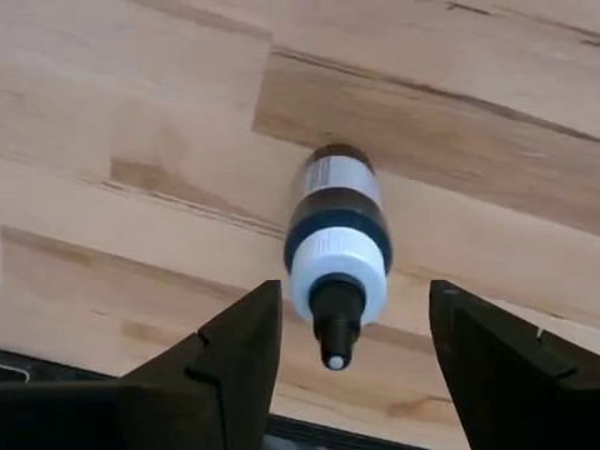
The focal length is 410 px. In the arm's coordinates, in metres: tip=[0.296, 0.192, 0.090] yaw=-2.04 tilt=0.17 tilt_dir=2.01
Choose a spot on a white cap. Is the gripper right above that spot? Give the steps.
White cap: pixel (338, 250)
Going straight down, the gripper lands at: (361, 295)
Error right in the picture ≈ -0.007 m
Error up in the picture ≈ 0.011 m
Picture right, in the arm's axes = (cos(yaw), sin(yaw)) = (cos(-2.04), sin(-2.04)) = (-0.452, -0.892)
Picture up, in the arm's axes = (-sin(yaw), cos(yaw)) = (0.892, -0.452)
Move = error right * picture right + error up * picture up = -0.007 * (-0.452, -0.892) + 0.011 * (0.892, -0.452) = (0.013, 0.001) m
New position = tip + move = (0.296, 0.192) + (0.013, 0.001) = (0.309, 0.193) m
Distance to move = sqrt(0.013^2 + 0.001^2) = 0.013 m
Lined up (within 0.02 m)? 0.013 < 0.02, so yes
